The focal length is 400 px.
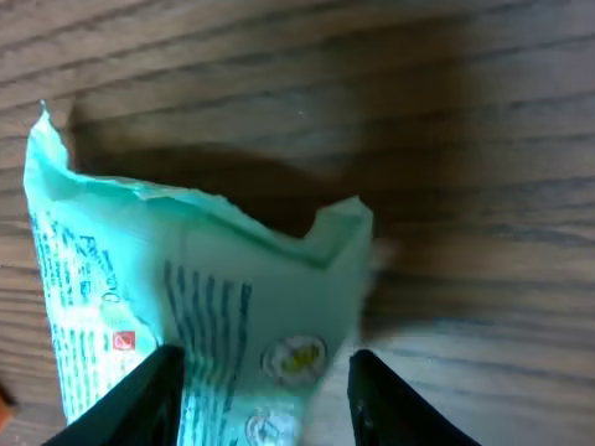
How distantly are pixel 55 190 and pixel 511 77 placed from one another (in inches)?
3.86

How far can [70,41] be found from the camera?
88 mm

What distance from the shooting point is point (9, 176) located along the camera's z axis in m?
0.105

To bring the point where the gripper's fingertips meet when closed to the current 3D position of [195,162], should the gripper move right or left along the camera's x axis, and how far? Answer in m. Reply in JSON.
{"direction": "left", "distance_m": 0.018}

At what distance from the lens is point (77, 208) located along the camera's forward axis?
0.088m

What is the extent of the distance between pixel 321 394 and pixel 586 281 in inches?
2.77

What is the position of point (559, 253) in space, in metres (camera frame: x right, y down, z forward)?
(0.055, 0.006, 0.088)

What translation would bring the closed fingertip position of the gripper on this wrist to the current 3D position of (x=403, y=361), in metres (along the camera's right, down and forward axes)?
(0.034, 0.001, 0.010)

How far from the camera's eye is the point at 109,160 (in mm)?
98

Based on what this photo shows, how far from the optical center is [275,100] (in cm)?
8.5

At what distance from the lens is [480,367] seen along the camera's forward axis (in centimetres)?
10.2

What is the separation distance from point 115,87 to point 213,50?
0.026 m

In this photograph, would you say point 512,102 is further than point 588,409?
No

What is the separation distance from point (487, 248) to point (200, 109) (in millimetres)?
70

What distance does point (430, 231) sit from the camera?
0.297ft

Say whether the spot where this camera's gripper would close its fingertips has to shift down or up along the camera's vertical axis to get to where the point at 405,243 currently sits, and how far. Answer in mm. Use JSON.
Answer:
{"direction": "up", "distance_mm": 30}

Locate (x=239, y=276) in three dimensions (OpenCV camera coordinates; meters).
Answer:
(-0.012, 0.011, 0.085)

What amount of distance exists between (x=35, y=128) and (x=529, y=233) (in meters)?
0.113

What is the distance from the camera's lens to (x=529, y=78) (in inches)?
3.00

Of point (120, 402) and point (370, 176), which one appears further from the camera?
point (370, 176)

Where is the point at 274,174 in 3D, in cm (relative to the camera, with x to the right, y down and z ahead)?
(-0.5, -1.1, 9.2)

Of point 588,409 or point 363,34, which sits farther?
point 588,409

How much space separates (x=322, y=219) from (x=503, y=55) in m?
0.047

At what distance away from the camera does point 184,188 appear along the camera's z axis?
0.097 m

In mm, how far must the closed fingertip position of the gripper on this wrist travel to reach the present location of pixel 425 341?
39
